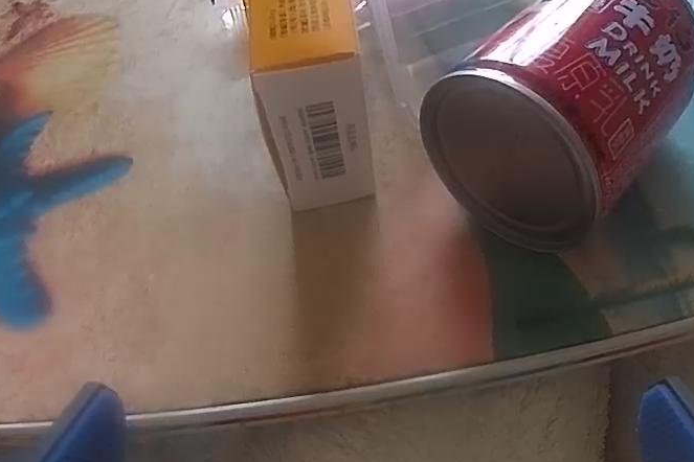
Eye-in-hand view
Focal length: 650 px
Query: Identify the direction, left or right, in which the red milk can at pixel (x=564, y=107) must move to be horizontally centred in the picture.
Result: left
Query: If the gripper fingers can only open to 9 cm, is the red milk can at pixel (x=564, y=107) narrow enough to fit between them? Answer yes or no.
Result: Yes
